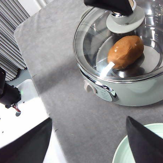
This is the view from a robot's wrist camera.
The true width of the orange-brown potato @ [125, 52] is 8 cm.
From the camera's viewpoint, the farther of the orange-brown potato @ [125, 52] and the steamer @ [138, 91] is the orange-brown potato.
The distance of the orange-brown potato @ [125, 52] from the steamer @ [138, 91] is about 10 cm.
